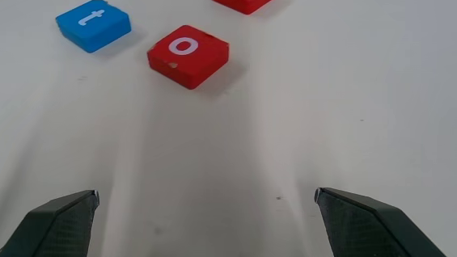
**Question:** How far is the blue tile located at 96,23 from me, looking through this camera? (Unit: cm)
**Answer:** ~18.1 centimetres

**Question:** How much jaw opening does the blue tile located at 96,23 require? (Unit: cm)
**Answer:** ~3.5 centimetres

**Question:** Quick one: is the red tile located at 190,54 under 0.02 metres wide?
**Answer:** Nope

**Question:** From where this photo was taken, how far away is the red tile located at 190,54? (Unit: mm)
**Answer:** ~162 millimetres

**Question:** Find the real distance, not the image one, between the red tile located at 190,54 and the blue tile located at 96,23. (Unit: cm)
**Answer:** ~6.2 centimetres

